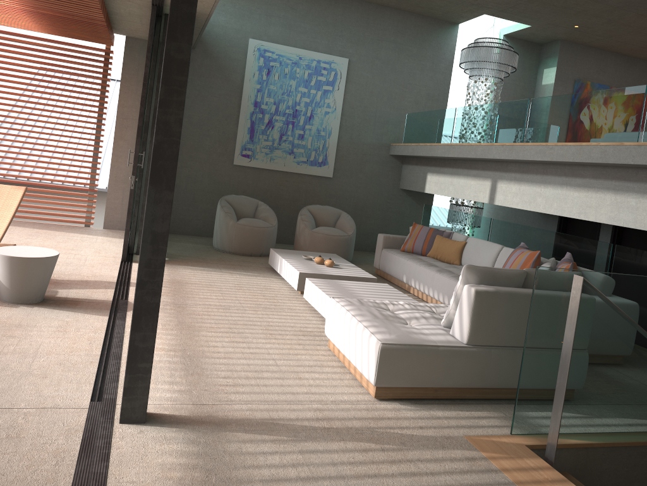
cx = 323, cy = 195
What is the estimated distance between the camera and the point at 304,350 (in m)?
4.17

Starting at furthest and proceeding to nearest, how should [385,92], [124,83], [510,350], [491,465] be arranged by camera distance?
1. [385,92]
2. [124,83]
3. [510,350]
4. [491,465]

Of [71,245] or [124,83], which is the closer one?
[71,245]

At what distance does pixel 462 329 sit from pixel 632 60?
9476mm

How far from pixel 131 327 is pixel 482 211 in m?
8.20

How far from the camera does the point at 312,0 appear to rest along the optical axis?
9.31 meters

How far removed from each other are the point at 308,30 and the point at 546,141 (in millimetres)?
4597

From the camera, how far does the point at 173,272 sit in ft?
20.3

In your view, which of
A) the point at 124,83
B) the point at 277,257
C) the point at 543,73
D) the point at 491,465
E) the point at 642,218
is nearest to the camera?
the point at 491,465

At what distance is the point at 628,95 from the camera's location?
17.6 ft

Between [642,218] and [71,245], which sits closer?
[642,218]

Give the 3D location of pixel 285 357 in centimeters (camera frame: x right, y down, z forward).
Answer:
(-27, 114, 396)

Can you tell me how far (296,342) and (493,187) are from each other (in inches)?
163

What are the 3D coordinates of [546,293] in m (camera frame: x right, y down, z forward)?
(1.27, 0.56, 3.18)

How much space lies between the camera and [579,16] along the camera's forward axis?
887 centimetres

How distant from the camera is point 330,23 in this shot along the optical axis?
9433mm

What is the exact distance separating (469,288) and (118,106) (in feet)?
22.1

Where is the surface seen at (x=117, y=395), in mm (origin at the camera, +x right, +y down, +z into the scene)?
(-1108, 1071, 3009)

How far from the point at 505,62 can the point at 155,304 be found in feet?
27.4

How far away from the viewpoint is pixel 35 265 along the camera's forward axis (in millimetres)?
4354

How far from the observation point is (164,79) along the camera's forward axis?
2632mm

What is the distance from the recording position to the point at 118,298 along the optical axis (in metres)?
4.90

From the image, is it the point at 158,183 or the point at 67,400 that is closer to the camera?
the point at 158,183
